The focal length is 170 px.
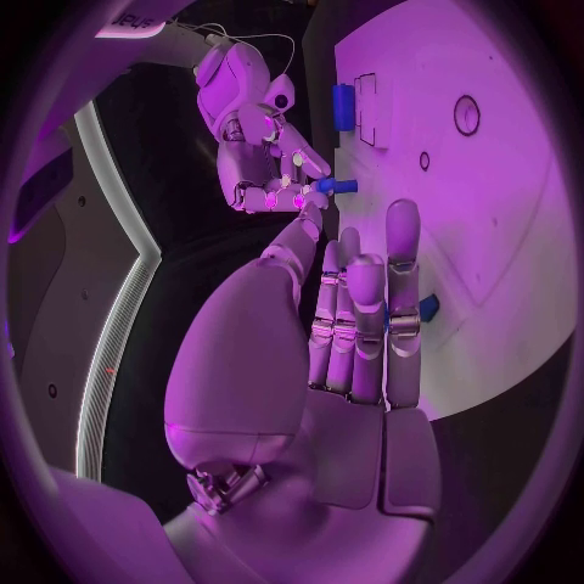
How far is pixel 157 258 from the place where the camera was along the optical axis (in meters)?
1.54

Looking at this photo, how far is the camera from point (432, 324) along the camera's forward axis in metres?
0.12

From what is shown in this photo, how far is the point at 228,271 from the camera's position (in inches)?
44.00

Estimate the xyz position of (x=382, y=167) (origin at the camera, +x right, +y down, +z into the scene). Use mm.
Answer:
(106, -120, 162)

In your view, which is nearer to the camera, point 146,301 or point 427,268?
point 427,268

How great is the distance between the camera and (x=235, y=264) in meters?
1.13

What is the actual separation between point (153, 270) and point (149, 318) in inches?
24.23

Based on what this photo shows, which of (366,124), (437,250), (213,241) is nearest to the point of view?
(437,250)

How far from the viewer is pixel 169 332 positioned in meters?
0.97

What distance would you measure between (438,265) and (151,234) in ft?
7.42

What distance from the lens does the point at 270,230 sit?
124.7 cm

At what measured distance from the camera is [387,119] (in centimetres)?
12.0

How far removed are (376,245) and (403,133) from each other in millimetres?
133

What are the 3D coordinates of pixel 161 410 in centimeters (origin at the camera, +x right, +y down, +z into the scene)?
(-77.4, 55.5, 68.2)

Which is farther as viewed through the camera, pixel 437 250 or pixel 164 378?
pixel 164 378

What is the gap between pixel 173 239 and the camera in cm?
155.1

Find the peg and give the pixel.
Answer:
(336, 186)

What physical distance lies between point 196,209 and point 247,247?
0.71 m
